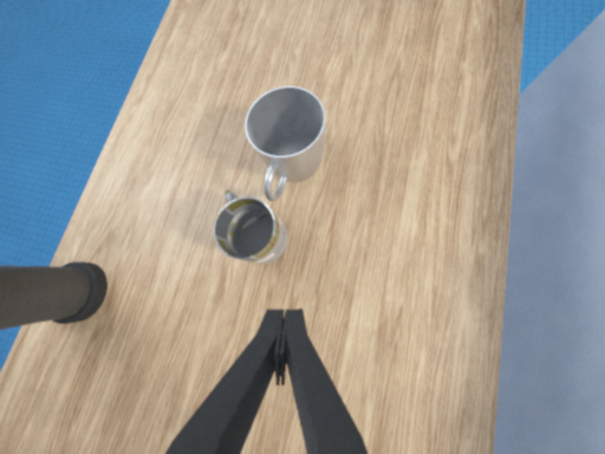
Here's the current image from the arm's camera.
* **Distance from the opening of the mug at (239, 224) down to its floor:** 0.071 metres
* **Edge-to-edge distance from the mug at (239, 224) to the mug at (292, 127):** 0.009 metres
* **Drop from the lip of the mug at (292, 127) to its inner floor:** 0.087 metres
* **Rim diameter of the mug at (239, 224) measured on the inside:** 0.071 metres
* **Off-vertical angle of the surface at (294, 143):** 90 deg
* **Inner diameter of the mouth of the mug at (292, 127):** 0.095 metres
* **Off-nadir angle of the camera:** 15 deg
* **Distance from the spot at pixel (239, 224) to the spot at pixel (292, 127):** 0.170 metres
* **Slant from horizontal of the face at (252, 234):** 0 deg
